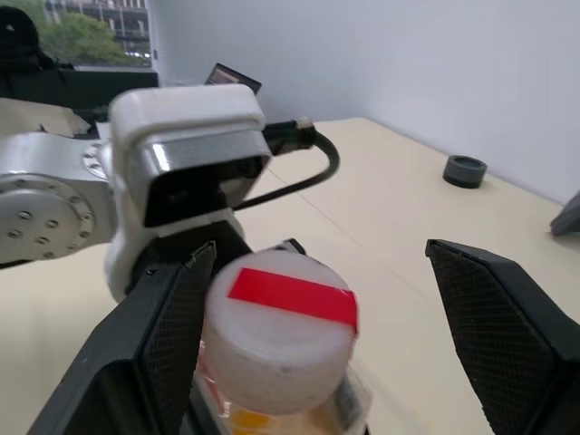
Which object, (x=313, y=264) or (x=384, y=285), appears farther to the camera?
(x=384, y=285)

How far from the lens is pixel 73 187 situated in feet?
0.603

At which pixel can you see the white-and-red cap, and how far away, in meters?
(279,325), 0.093 meters

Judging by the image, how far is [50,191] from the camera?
0.590ft

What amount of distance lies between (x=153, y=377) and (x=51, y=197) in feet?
0.513

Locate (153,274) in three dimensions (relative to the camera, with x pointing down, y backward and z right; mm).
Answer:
(12, -78, -29)

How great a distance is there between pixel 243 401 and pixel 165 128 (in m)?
0.081

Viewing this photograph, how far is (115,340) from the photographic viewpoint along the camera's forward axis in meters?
0.061

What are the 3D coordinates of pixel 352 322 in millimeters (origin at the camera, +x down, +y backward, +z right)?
(29, -99, 19)

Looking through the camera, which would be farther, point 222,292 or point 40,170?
point 40,170

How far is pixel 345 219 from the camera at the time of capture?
47.5 centimetres

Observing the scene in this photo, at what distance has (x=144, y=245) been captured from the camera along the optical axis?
0.477ft

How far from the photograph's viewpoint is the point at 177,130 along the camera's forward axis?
11.0 centimetres

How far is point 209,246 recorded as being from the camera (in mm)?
101

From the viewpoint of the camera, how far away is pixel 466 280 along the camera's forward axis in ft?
0.275

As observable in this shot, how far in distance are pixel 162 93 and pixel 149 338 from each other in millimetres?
81

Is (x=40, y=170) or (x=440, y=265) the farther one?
(x=40, y=170)
